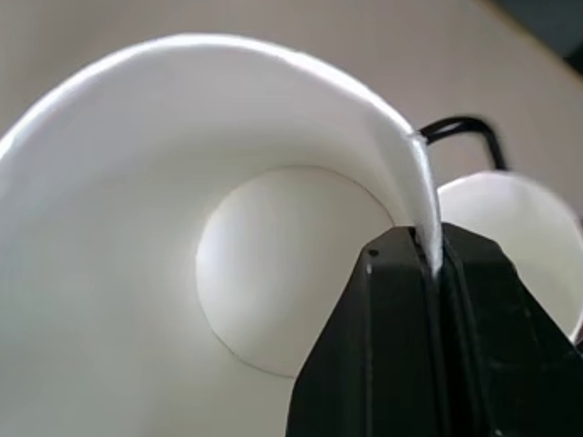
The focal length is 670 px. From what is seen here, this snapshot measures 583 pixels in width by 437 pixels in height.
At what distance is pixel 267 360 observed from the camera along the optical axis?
15.4 cm

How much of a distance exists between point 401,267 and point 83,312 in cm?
6.9

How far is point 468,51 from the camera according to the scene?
14.01 inches

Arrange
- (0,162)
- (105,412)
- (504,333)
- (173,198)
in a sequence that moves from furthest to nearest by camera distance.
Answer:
1. (173,198)
2. (105,412)
3. (0,162)
4. (504,333)

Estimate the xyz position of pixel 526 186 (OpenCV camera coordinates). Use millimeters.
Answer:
(80, -11, 223)

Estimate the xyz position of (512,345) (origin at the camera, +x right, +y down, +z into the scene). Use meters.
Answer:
(0.022, 0.013, 0.065)

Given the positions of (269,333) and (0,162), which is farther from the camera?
(269,333)

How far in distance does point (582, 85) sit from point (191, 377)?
26.5 cm

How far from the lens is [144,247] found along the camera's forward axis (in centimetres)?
14.3

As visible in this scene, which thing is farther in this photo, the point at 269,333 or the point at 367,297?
the point at 269,333

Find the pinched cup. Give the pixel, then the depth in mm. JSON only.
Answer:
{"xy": [142, 292], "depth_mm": 144}

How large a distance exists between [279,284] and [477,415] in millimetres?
97

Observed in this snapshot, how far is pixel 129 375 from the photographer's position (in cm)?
13.0

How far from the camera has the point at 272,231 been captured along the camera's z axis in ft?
0.506

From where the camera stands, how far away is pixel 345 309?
7.3 cm

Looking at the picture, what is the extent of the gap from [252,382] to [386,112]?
0.283 feet

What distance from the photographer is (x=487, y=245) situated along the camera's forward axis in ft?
0.262

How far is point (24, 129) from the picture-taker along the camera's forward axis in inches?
3.44
